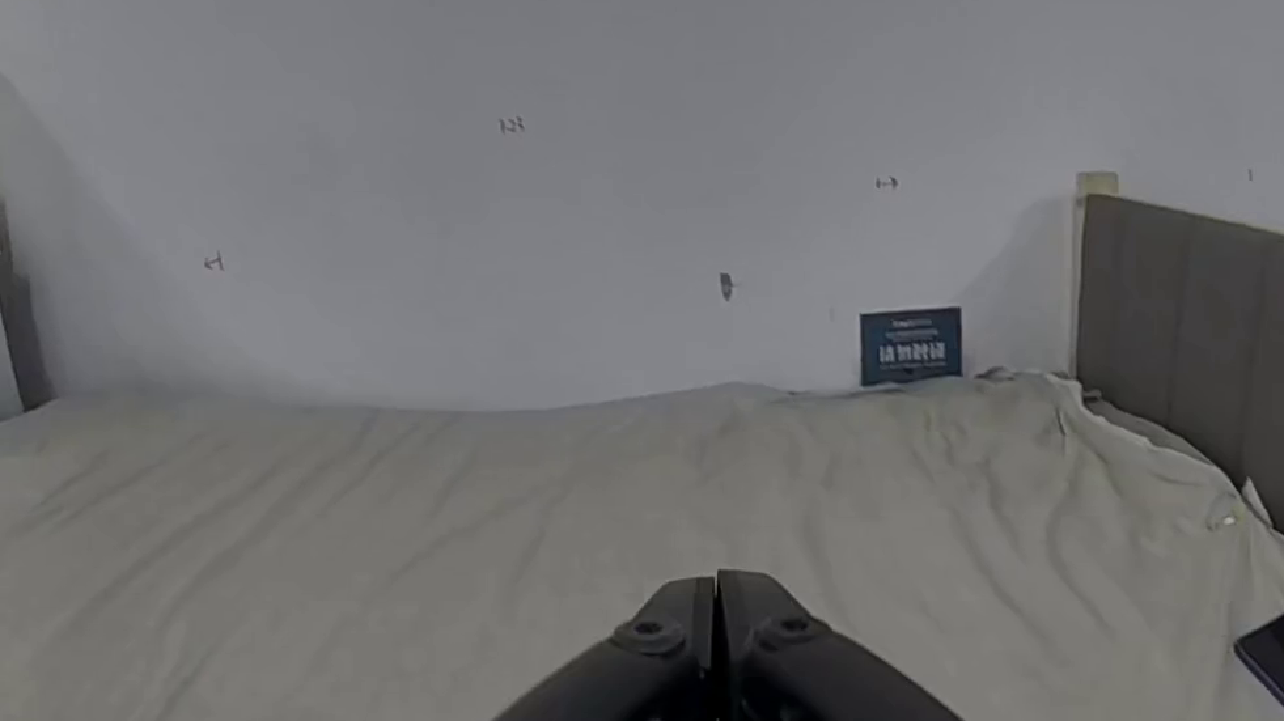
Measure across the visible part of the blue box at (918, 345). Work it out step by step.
True size ≈ 17.7 cm
Endpoints: (861, 349), (961, 343)
Apparent size = √((961 - 861)² + (349 - 343)²) = 100 px
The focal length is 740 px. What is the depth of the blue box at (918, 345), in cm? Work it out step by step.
Depth = focal length · true size / apparent size = 740 · 17.7 / 100 = 131.0 cm
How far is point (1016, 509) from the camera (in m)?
0.742
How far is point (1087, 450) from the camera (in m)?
0.835
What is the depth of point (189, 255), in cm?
120.7
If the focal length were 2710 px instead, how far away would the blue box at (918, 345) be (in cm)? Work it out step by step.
Depth = focal length · true size / apparent size = 2710 · 17.7 / 100 = 479.7 cm
